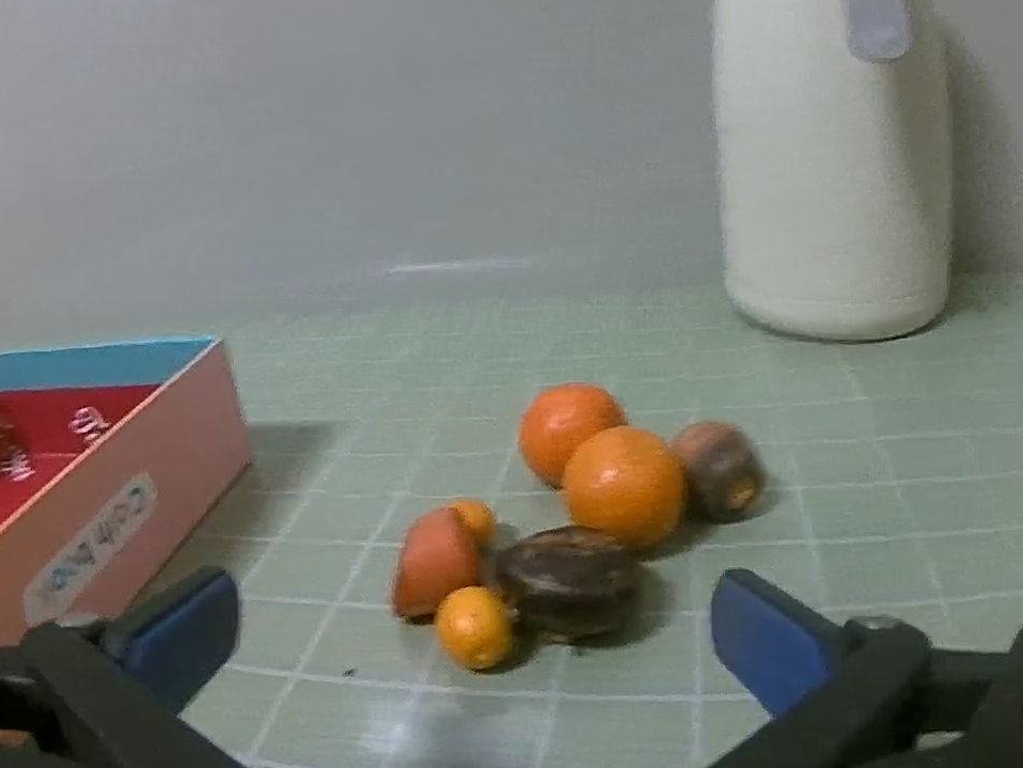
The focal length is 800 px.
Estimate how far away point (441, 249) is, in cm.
53.7
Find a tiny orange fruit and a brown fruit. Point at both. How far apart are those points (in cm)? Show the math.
Tiny orange fruit: at (625, 485), depth ~ 22.8 cm
Brown fruit: at (725, 475), depth ~ 24.0 cm
Gap across the image ~ 3.5 cm
Depth gap = 24.0 - 22.8 = 1.2 cm
Total distance = sqrt(gap across the image**2 + depth gap**2) = sqrt(3.5**2 + 1.2**2) = 3.7 cm
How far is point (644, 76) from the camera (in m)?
0.457
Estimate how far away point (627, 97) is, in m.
0.465
